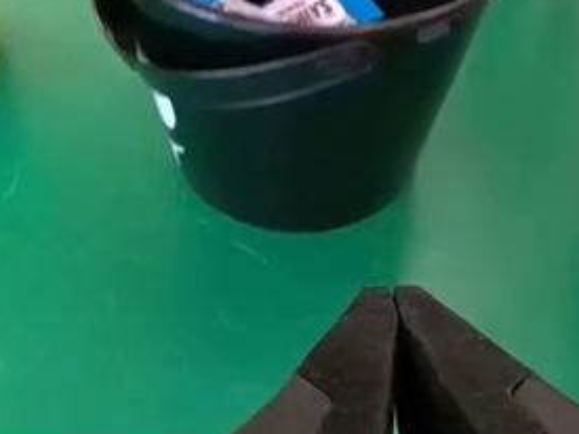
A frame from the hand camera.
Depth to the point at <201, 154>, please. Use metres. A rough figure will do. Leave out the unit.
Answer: 0.26
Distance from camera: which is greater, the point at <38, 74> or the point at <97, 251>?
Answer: point at <38, 74>
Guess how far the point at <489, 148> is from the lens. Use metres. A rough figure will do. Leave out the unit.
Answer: 0.31
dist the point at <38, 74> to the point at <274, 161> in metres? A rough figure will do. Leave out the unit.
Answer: 0.16
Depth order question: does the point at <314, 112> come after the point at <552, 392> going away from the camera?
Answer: Yes.
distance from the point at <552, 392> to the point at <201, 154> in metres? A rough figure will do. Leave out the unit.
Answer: 0.20
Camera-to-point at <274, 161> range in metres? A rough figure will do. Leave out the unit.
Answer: 0.24
